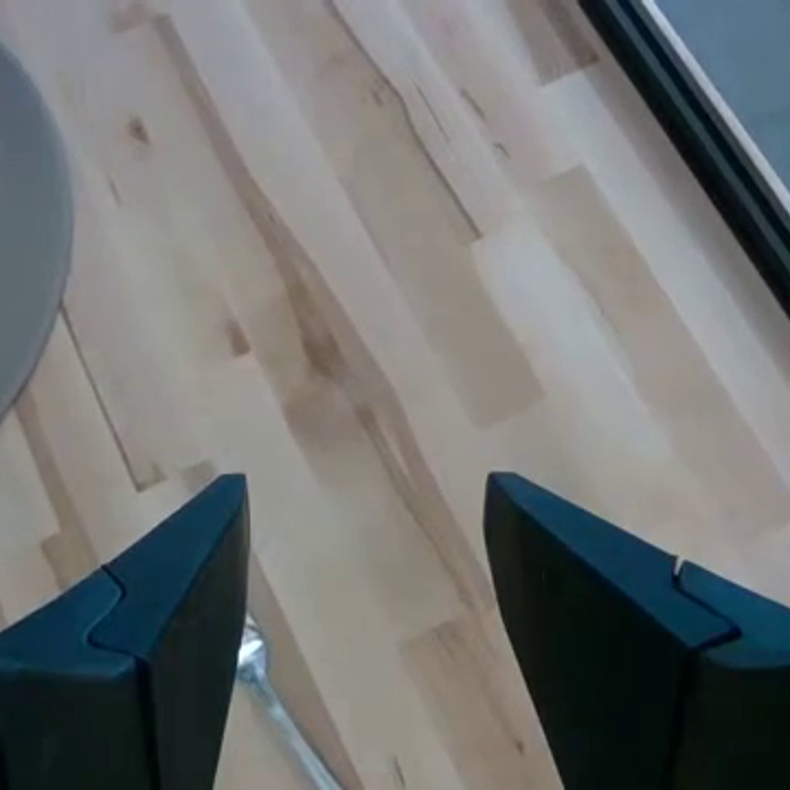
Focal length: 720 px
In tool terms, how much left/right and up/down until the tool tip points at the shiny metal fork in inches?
1.4 inches to the left and 8.5 inches down.
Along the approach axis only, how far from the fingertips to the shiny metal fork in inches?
7.1 inches along the approach axis.
